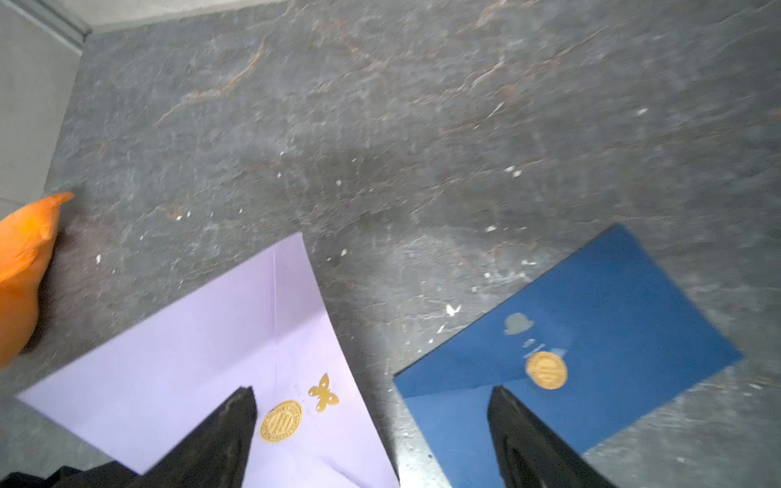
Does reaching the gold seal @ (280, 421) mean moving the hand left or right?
Left
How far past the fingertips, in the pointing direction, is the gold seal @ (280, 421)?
Roughly 0.040 metres
